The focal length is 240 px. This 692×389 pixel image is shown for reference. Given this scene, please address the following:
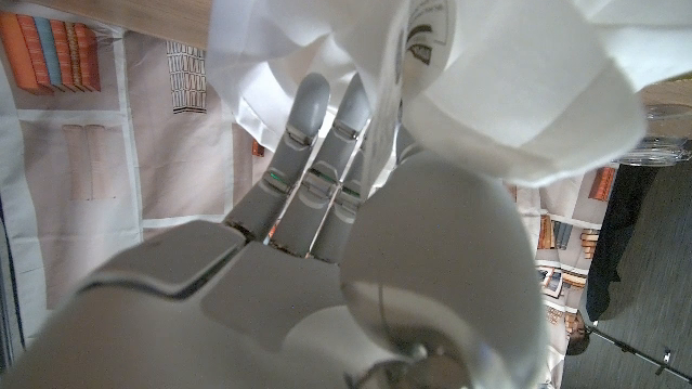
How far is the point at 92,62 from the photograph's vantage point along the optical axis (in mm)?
456

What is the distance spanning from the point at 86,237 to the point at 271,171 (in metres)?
0.64

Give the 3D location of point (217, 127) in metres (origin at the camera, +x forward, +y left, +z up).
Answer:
(0.519, 0.272, 0.130)

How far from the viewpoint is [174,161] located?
0.51m

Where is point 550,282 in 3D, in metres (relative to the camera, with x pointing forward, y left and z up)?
(0.841, -0.739, -0.293)

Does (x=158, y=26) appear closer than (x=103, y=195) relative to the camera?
Yes

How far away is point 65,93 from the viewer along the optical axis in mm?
454

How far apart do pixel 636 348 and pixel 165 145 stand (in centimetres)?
251.7

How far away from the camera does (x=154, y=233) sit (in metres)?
0.52

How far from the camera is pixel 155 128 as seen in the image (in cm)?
49.4

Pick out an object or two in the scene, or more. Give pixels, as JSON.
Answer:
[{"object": "cloth", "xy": [509, 107]}]

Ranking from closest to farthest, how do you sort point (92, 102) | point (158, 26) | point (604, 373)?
point (158, 26) < point (92, 102) < point (604, 373)

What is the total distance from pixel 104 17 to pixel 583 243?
1.40 meters

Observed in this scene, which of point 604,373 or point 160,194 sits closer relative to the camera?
point 160,194

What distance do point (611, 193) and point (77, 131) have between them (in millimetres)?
1483

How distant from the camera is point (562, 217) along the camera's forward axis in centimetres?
84.0

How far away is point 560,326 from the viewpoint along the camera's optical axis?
0.88 metres

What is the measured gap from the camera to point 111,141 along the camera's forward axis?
18.89 inches
